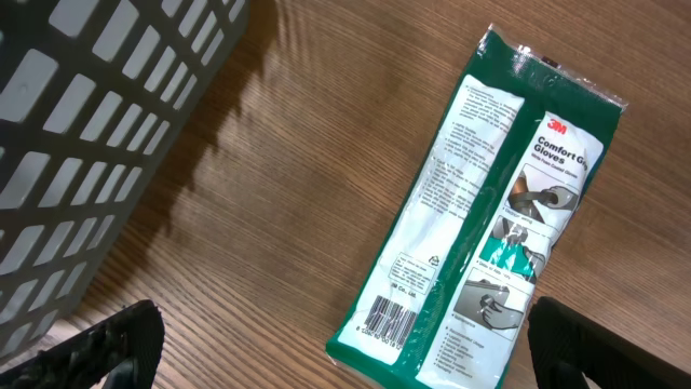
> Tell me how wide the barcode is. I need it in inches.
Looks like 1.4 in.
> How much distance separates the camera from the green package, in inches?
Roughly 10.6 in.
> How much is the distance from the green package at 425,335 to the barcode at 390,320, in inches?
It comes to 1.2 in.
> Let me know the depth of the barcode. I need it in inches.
The camera is 10.5 in from the barcode.
